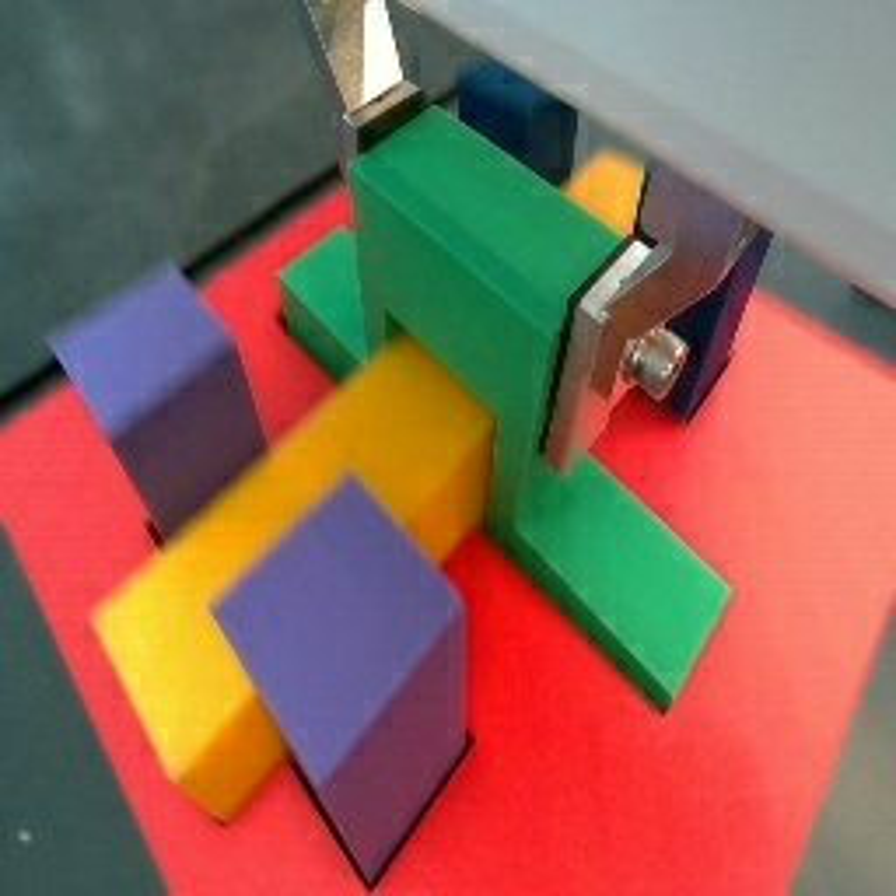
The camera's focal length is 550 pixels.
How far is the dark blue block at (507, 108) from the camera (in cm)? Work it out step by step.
Physical span ≈ 4.2 cm
Edge pixels: (460, 77), (571, 151)
Span in pixels = √((571 − 460)² + (151 − 77)²) = 133 px
Depth = focal length × physical span / span in pixels = 550 × 4.2 / 133 = 17.4 cm
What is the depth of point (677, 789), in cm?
12.4
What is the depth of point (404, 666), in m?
0.082
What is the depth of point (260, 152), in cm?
32.6
